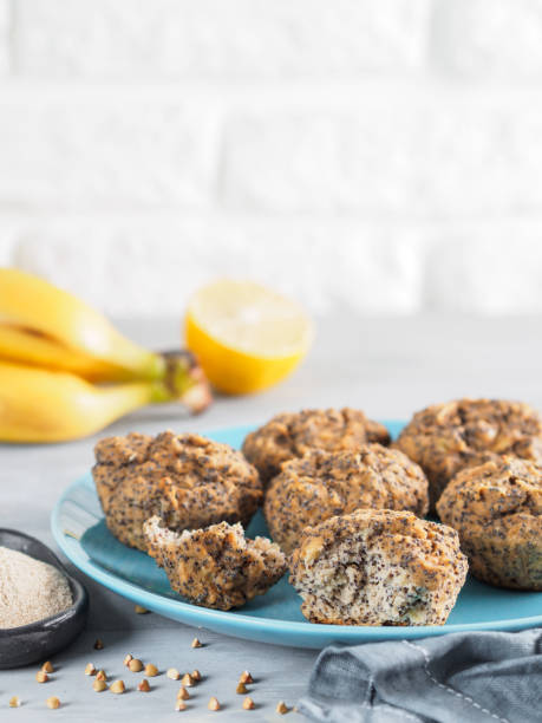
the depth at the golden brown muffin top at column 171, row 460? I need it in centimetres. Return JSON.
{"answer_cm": 60.2}
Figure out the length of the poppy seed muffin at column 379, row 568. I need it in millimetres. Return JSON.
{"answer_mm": 60}
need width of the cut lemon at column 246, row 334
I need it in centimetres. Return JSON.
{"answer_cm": 5.9}
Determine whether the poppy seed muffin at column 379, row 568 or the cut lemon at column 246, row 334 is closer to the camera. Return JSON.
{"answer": "poppy seed muffin"}
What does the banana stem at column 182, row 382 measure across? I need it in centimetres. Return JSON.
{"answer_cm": 2.9}
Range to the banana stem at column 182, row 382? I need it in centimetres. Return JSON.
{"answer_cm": 76.9}
